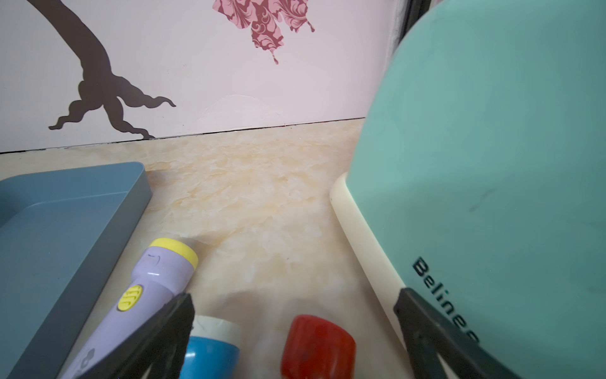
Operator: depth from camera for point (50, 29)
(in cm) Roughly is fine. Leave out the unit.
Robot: 36
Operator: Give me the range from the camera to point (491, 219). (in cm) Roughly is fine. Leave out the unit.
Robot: 9
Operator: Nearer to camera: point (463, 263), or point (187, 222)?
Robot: point (463, 263)
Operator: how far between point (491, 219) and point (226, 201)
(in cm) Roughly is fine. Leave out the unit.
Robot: 27
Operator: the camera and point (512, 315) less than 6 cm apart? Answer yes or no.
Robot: No
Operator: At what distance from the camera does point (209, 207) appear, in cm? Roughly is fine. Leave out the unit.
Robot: 28
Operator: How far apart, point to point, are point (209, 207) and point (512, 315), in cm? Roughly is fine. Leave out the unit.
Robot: 28
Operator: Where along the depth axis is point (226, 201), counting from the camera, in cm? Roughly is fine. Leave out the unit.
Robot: 29
